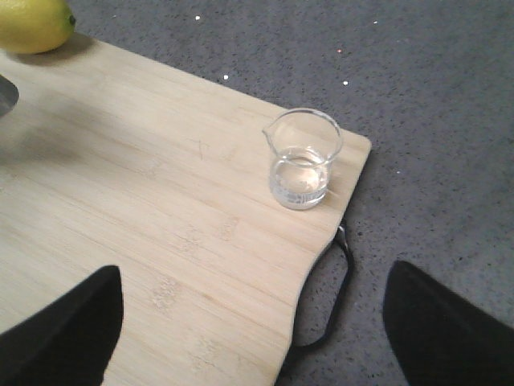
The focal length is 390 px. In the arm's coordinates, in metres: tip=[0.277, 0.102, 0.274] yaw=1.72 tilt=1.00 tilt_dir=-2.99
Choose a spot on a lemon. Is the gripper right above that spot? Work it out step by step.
Lemon: at (34, 26)
Going straight down, the gripper lands at: (264, 382)
Gap right in the image ≈ -0.187 m
Gap up in the image ≈ 0.271 m
Image right, in the arm's axes = (cos(yaw), sin(yaw)) = (cos(1.72), sin(1.72)) = (-0.149, 0.989)
Image up, in the arm's axes = (-sin(yaw), cos(yaw)) = (-0.989, -0.149)
Move = gap right * image right + gap up * image up = -0.187 * (-0.149, 0.989) + 0.271 * (-0.989, -0.149) = (-0.240, -0.225) m
New position = tip + move = (0.277, 0.102) + (-0.240, -0.225) = (0.037, -0.123) m
Length of the move = sqrt((-0.240)^2 + (-0.225)^2) = 0.329 m
Lined up (within 0.02 m)? 0.329 >= 0.02, so no
